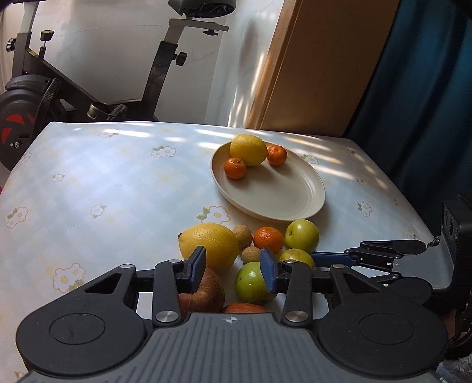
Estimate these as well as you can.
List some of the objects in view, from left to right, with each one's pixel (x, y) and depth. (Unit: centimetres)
- red apple: [209, 297], 17.0 cm
- yellow lemon: [221, 245], 21.1 cm
- red apple: [238, 308], 17.6 cm
- green apple: [250, 287], 20.2 cm
- yellow lemon: [250, 148], 34.9 cm
- orange tangerine: [270, 237], 25.8 cm
- beige plate: [293, 190], 36.9 cm
- green apple: [298, 254], 23.4 cm
- green apple: [303, 234], 25.9 cm

